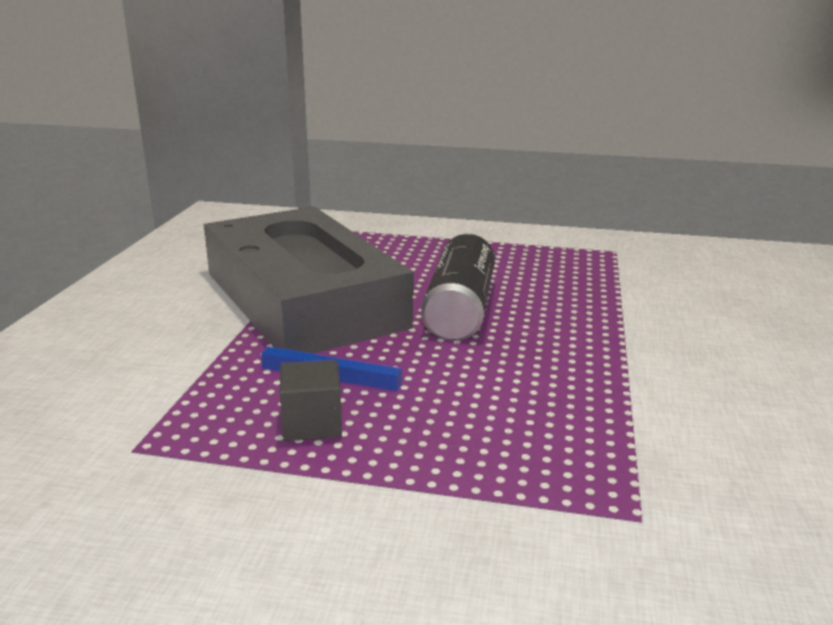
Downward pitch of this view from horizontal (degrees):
25°
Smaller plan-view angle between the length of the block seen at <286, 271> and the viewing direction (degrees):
31°
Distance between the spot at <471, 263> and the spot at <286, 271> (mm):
161 mm
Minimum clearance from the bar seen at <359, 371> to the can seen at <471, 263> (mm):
75 mm
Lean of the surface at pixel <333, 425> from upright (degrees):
0°
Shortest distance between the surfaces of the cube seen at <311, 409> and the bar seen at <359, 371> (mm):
33 mm
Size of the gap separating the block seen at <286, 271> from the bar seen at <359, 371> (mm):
5 mm
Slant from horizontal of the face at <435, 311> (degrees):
90°
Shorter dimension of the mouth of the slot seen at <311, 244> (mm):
53 mm
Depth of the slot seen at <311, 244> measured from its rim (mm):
15 mm
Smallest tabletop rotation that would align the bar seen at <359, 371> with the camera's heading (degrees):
73°
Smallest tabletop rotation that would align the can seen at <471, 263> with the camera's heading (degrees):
9°
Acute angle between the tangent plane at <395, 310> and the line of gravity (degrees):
0°
